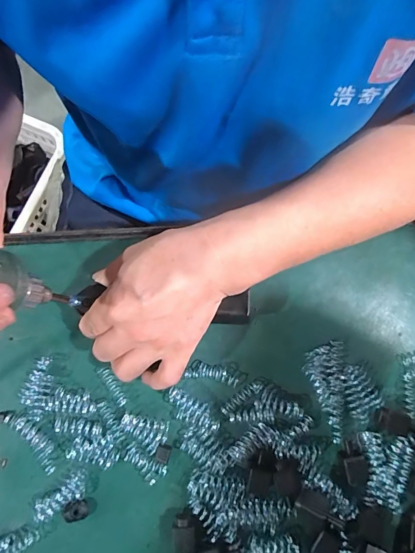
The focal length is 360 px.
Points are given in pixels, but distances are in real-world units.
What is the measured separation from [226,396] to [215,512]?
0.09 m

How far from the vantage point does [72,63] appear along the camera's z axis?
23.3cm

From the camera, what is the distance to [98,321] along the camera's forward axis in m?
0.26

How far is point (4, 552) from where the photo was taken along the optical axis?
291mm

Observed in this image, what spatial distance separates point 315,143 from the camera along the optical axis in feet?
0.82

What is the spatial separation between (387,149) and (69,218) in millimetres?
391

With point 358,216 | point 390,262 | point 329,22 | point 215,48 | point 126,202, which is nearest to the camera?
point 329,22

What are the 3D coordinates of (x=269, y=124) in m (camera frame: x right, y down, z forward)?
(0.043, -0.105, 0.247)

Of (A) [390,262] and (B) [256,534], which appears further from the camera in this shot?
(A) [390,262]

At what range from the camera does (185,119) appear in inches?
10.15

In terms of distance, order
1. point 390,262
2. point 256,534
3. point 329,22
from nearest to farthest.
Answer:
point 329,22
point 256,534
point 390,262

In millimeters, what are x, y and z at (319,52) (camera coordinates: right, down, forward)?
(60, -120, 192)

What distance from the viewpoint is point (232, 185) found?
32.1 cm

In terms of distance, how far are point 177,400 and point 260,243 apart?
16.4 cm

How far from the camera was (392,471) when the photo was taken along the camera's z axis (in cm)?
31.0

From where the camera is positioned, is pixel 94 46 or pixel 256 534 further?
pixel 256 534

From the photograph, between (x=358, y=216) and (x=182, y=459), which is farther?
(x=182, y=459)

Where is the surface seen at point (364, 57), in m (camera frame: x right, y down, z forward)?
(0.083, -0.115, 0.189)

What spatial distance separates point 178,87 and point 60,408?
27.1cm

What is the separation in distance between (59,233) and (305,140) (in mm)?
232

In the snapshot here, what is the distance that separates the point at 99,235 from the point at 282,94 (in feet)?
0.67

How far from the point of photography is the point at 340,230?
255 mm

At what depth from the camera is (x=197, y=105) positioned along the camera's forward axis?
0.798ft
